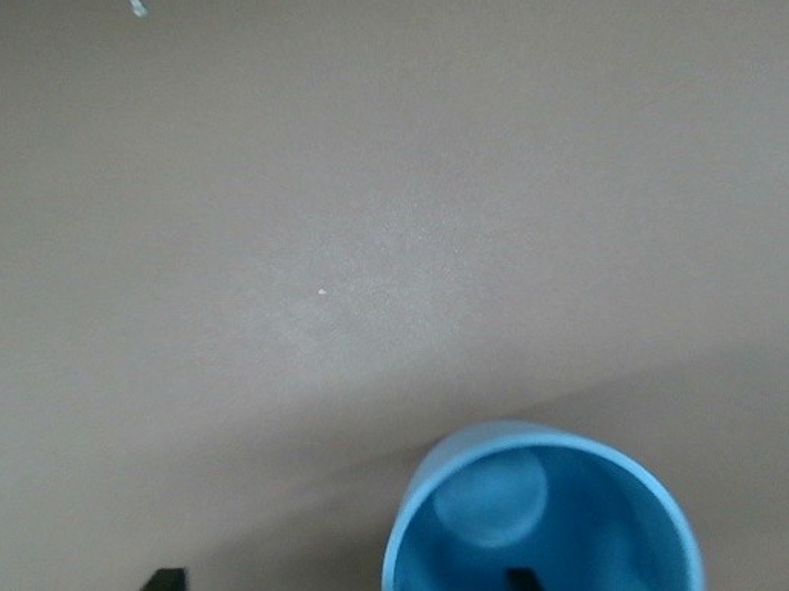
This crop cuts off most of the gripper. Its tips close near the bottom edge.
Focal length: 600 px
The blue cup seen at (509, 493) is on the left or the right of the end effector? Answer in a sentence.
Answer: It's right for the blue cup seen at (509, 493).
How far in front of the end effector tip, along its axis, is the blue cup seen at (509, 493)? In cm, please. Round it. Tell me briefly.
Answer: 9 cm more.
